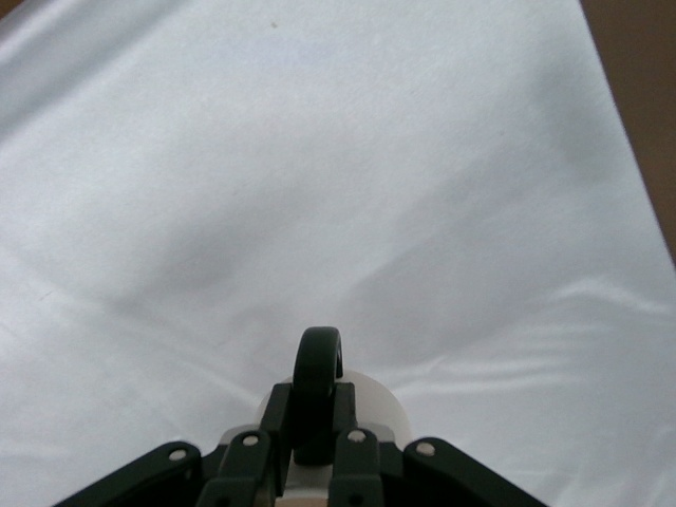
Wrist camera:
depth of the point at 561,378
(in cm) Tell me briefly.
32.1 cm, roughly.
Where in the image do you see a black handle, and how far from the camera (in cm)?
316,380, 15.1 cm
